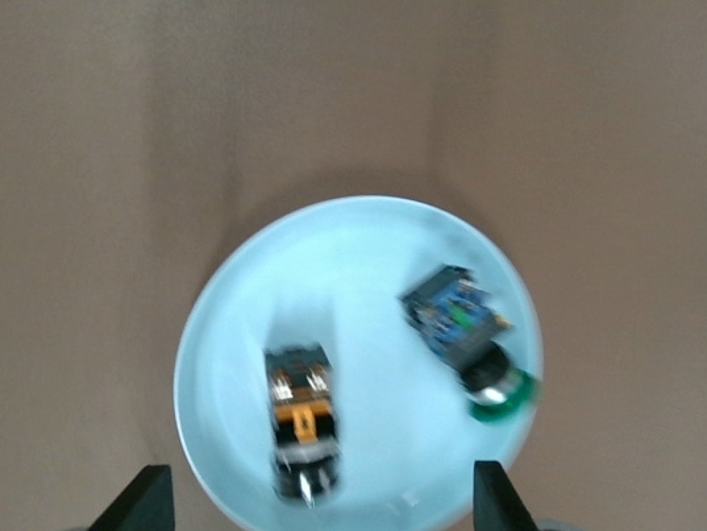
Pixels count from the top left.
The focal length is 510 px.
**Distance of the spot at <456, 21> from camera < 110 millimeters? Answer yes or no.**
No.

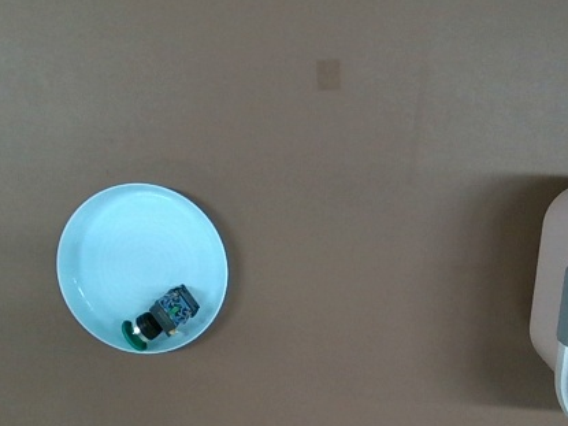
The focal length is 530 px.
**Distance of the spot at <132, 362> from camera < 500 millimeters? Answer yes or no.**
No.

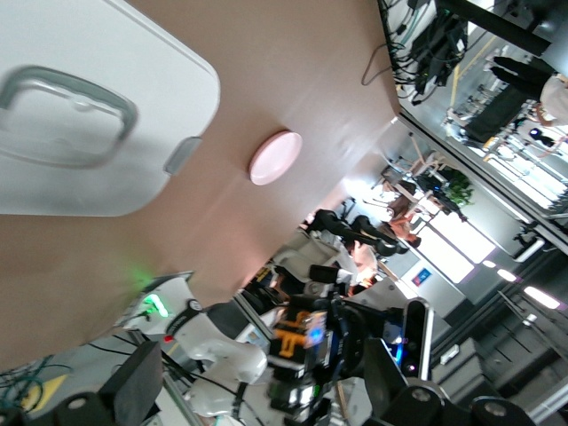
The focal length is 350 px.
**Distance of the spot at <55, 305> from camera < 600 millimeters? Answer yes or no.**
No.

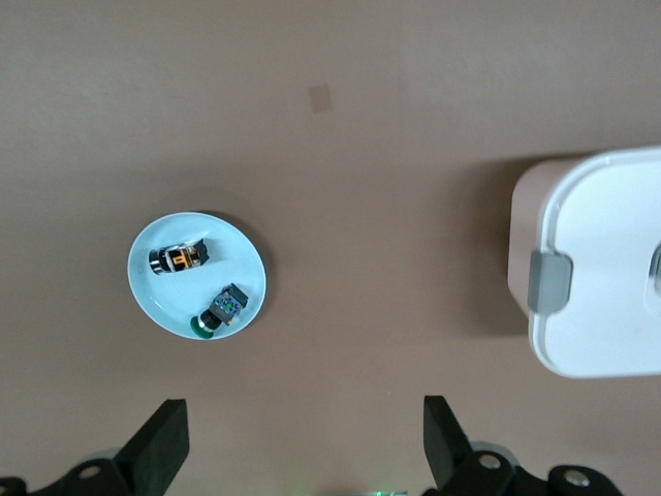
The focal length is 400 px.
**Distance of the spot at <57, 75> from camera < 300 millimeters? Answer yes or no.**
No.

